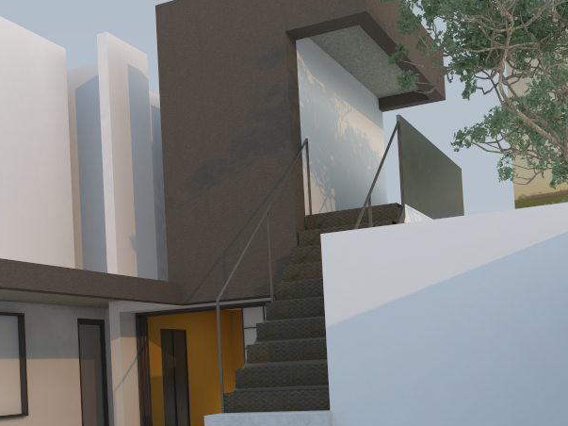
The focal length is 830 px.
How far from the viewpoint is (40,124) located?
11.3 m

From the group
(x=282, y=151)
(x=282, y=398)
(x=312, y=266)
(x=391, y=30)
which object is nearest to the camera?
(x=282, y=398)

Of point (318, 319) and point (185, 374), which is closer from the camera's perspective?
point (318, 319)

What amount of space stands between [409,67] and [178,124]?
3221 millimetres

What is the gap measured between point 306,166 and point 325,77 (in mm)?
1535

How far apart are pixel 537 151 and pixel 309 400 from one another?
32.5 feet

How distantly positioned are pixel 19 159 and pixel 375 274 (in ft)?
19.0

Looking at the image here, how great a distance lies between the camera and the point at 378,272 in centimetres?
691

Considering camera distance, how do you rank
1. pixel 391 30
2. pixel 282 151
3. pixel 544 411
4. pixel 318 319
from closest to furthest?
1. pixel 544 411
2. pixel 318 319
3. pixel 282 151
4. pixel 391 30

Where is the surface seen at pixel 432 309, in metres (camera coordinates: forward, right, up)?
(6.67, 1.19, -0.77)

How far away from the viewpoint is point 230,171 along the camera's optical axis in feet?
33.2

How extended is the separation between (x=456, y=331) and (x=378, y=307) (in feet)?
2.21

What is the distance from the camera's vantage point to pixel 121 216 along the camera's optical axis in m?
11.2

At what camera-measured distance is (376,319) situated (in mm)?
6851

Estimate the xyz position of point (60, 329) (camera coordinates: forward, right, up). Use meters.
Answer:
(10.98, -2.99, -1.54)

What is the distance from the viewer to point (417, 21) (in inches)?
366

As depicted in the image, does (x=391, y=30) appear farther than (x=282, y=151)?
Yes

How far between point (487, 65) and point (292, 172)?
2.38m

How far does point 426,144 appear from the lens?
1085cm

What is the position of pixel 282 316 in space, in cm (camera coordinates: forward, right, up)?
(850, -2, -105)

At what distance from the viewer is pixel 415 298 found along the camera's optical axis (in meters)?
6.74

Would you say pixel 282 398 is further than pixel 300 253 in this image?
No

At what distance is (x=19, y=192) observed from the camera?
10.7 metres
